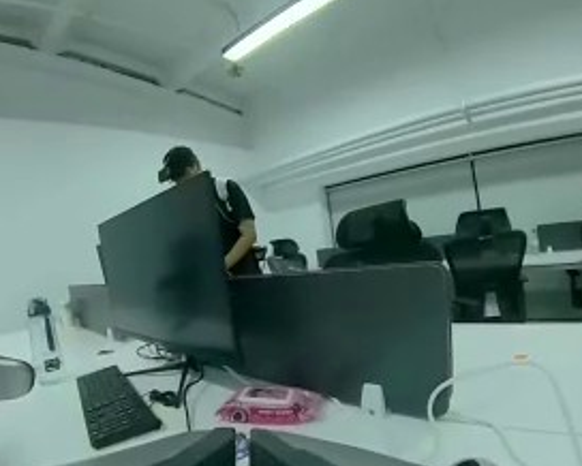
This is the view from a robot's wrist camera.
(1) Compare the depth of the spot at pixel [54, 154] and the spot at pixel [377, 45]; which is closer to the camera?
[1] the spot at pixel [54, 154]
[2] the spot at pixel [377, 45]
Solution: 1
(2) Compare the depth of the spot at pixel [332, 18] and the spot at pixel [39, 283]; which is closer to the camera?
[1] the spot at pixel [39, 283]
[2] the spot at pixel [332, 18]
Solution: 1
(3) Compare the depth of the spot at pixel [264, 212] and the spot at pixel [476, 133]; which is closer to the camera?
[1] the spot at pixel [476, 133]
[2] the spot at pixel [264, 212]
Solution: 1
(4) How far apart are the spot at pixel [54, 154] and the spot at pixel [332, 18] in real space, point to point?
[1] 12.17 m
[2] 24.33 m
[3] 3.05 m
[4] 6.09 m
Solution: 3
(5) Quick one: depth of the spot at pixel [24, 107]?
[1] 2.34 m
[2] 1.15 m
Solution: 1
